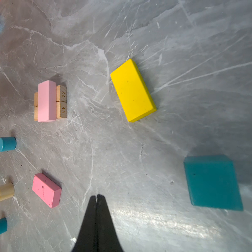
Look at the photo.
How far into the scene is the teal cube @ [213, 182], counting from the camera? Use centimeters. About 11.6 cm
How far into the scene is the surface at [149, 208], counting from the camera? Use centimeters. About 16.4 cm
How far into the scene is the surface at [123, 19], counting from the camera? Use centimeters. About 18.2 cm
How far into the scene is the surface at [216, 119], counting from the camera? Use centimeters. About 14.3 cm
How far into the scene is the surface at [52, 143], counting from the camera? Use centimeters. About 23.4 cm
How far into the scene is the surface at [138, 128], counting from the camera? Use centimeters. About 17.0 cm
